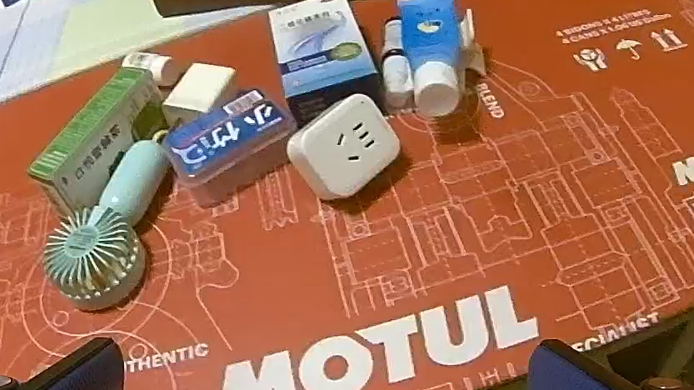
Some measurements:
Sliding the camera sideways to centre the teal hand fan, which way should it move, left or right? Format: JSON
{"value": "left"}
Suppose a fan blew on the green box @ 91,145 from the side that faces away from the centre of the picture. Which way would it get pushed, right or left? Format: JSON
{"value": "right"}
